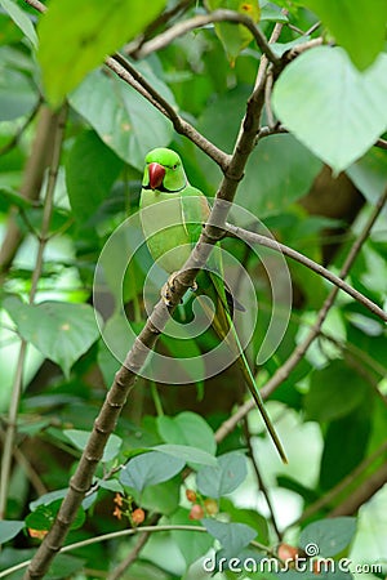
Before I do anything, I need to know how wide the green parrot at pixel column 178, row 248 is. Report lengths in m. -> 0.07 m
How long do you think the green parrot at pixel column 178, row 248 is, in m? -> 0.37 m
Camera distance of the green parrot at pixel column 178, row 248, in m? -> 1.42 m
